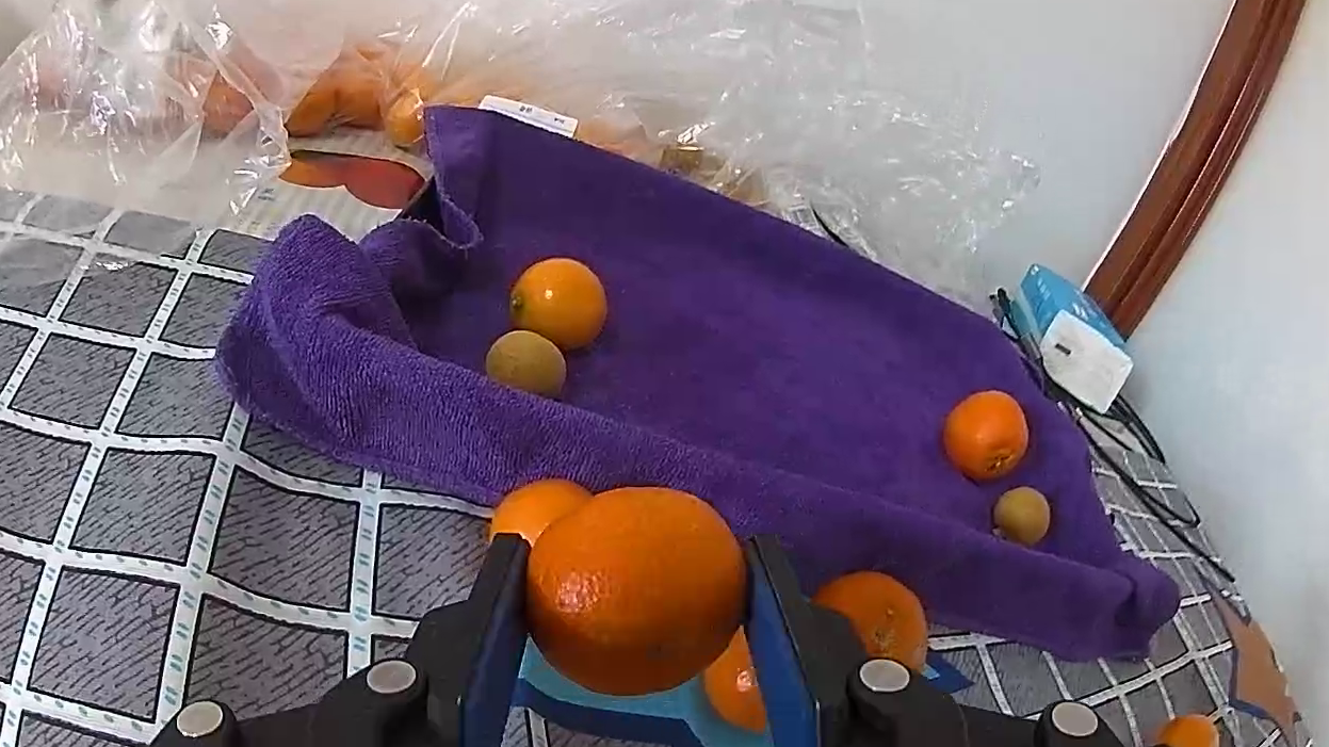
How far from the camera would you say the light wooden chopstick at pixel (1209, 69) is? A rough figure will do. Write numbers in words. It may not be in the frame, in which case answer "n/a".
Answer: n/a
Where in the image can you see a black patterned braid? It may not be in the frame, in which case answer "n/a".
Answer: n/a
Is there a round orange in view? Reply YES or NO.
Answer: YES.
